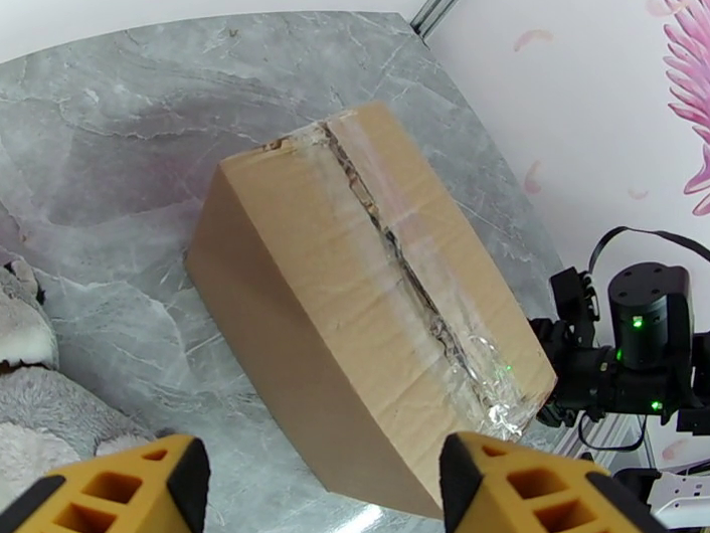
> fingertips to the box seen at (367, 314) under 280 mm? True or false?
true
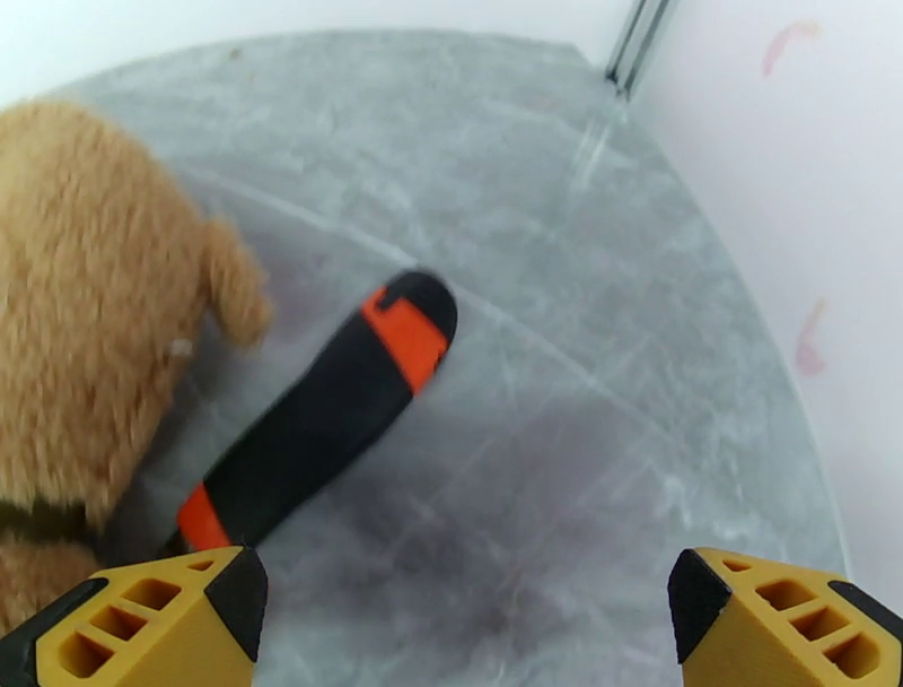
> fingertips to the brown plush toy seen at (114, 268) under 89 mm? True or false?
false
